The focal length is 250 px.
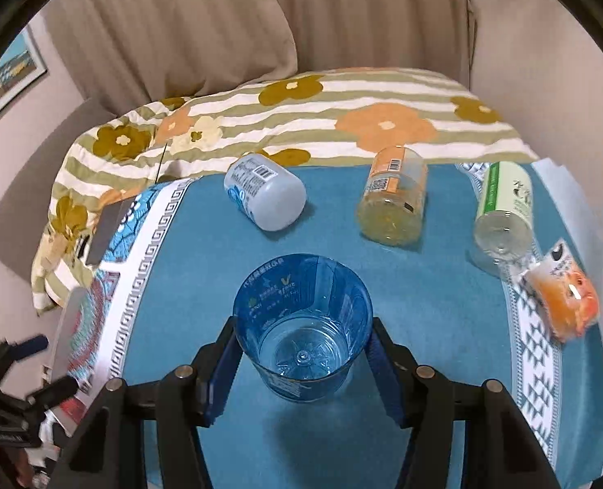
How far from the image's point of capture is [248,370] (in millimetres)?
187

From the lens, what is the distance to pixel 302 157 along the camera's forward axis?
2.033 ft

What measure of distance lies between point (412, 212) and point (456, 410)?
15.0cm

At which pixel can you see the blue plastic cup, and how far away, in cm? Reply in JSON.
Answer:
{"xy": [304, 328], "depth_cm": 13.9}

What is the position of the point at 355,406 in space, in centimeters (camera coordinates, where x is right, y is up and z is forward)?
(4.1, -12.0, 15.5)

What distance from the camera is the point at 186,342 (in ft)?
0.692

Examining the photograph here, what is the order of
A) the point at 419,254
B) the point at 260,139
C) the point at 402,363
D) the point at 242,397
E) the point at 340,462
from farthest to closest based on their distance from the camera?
the point at 260,139 > the point at 419,254 > the point at 242,397 > the point at 340,462 > the point at 402,363

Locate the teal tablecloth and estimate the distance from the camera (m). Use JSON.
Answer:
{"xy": [204, 242], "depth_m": 0.275}

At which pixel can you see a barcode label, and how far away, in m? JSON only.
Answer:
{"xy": [265, 173], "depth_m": 0.227}

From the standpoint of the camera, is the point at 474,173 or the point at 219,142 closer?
the point at 474,173

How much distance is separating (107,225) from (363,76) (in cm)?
108.0

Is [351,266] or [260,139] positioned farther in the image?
[260,139]

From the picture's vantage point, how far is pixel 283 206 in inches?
9.22

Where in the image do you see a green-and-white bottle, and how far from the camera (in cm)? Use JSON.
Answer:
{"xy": [503, 208], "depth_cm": 15.6}

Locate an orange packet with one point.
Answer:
[564, 303]

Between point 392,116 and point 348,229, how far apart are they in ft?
1.962

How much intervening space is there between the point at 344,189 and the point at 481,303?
0.187 metres

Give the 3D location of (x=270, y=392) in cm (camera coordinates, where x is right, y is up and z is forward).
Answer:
(-2.5, -11.7, 17.3)

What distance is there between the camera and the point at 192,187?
34.2 centimetres

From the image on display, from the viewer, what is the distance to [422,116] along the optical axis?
63.3 centimetres

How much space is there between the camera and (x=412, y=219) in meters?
0.184

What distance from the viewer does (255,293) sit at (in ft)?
0.409

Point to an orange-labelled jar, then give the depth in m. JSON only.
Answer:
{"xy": [393, 199], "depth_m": 0.183}
